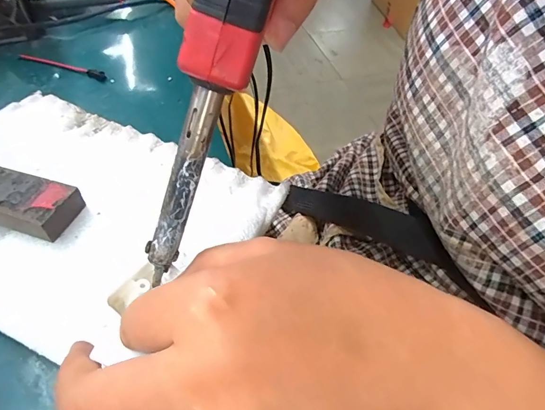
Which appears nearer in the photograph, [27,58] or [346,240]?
[346,240]

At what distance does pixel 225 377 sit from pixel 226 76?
0.339 ft

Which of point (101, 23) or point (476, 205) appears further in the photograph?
point (101, 23)

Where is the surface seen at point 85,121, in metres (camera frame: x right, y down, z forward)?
(-0.160, -0.071, 0.307)

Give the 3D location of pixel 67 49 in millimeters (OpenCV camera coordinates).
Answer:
(-217, -164, 379)

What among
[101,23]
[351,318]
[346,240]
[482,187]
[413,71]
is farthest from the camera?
[101,23]

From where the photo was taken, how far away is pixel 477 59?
174 mm

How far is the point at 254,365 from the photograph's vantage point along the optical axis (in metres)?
0.111

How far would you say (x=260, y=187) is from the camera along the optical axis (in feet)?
0.906

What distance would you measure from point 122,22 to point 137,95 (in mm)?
145

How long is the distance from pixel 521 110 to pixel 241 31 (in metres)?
0.112

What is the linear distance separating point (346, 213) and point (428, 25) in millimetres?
138

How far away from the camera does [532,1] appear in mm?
146

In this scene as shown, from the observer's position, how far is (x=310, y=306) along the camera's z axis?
12.1cm

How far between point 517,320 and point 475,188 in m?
0.082

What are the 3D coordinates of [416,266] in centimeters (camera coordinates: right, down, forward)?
(10.1, 4.3, 26.6)

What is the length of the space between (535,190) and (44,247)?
9.68 inches

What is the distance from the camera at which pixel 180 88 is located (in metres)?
0.354

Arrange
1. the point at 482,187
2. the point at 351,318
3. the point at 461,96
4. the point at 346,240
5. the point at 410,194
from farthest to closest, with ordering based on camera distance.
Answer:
the point at 346,240, the point at 410,194, the point at 461,96, the point at 482,187, the point at 351,318

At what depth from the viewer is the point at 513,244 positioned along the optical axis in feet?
0.510

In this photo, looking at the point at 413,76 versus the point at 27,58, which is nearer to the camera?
the point at 413,76

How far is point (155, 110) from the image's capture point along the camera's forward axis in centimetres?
33.2

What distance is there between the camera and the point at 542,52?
0.482 feet
